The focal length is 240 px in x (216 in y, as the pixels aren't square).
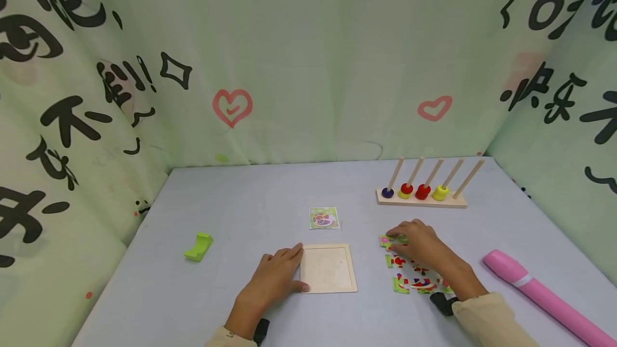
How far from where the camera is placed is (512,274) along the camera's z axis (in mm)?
445

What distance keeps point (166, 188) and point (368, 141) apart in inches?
23.51

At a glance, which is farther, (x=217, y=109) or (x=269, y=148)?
(x=269, y=148)

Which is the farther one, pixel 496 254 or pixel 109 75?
pixel 109 75

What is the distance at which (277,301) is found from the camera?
0.386 meters

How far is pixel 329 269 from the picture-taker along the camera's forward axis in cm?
49.2

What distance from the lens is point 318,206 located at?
61.0 cm

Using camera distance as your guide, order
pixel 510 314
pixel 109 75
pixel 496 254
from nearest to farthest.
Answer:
pixel 510 314, pixel 496 254, pixel 109 75

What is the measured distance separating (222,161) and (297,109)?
0.300 metres

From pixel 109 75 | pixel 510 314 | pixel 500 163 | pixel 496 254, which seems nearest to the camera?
pixel 510 314

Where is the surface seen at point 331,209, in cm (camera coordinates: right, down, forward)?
(8.0, 10.3, 60.1)

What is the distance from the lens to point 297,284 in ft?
1.458

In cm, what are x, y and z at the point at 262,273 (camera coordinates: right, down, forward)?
(-6.7, 19.7, 41.8)

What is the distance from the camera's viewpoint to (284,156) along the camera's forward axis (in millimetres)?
731

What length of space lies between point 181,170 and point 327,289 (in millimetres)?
568

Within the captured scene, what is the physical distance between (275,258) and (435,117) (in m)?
0.566

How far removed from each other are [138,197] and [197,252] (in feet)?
0.871

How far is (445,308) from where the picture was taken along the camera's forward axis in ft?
1.321

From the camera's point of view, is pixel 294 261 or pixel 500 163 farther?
pixel 500 163

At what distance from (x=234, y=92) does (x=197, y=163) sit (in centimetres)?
29.1

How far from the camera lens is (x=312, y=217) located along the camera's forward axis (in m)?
0.590

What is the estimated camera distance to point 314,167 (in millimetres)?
729

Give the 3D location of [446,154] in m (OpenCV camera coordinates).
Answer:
(0.447, -0.064, 0.719)
